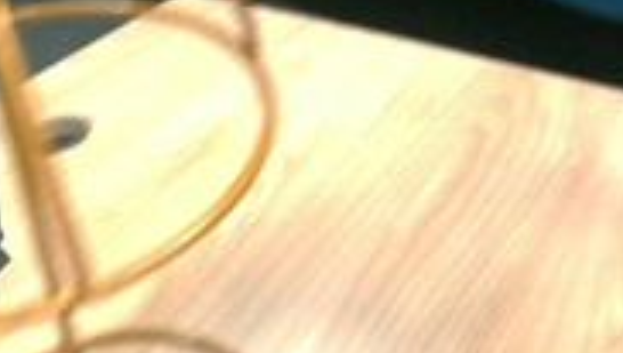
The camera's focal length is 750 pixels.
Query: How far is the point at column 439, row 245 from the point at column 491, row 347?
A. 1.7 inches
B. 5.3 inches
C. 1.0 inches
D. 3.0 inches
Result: D.
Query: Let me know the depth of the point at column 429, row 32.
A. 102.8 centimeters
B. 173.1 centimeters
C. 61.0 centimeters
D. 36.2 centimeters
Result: B.
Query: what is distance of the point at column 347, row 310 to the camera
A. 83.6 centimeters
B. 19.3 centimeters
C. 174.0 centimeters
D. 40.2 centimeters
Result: D.
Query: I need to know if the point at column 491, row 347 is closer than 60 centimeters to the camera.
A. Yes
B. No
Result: A.
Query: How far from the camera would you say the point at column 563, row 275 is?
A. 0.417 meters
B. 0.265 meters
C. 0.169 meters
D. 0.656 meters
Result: A.
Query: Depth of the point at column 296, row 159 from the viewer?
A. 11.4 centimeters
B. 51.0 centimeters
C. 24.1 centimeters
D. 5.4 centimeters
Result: B.
